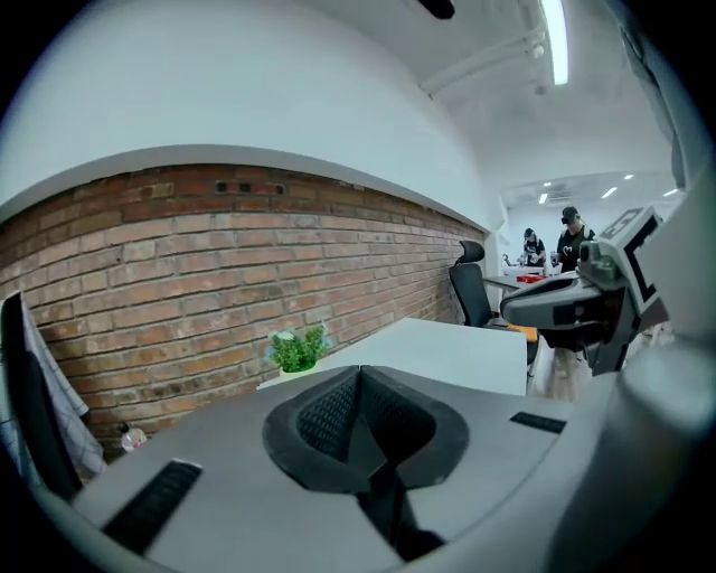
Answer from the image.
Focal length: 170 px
Prompt: Is the distance from the camera to pixel <305, 213> greater than the distance to pixel <349, 222>? (yes/no)
Response: no

Prompt: What distance separates pixel <460, 150> from the camera?
Response: 155.5cm

Prompt: What's the 3D distance pixel <460, 150> to pixel <305, 213>?
Response: 218.0cm

